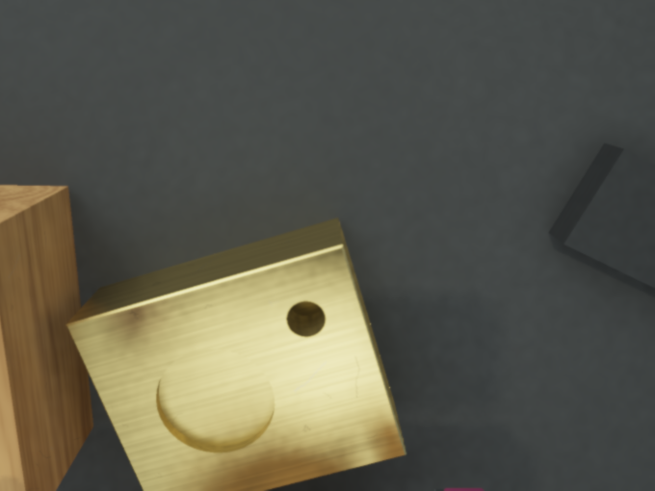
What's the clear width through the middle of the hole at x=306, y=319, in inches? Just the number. 0.4
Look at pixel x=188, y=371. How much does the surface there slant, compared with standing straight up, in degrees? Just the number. 90
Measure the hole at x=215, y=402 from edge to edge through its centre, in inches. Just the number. 1.3
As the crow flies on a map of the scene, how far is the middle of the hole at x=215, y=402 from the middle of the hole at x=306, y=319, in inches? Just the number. 1.4
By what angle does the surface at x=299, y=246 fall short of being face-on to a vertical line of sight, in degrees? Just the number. 90
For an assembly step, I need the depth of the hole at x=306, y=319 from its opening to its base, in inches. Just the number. 0.5
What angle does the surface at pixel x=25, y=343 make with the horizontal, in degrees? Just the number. 90
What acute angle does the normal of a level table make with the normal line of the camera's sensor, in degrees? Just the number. 18
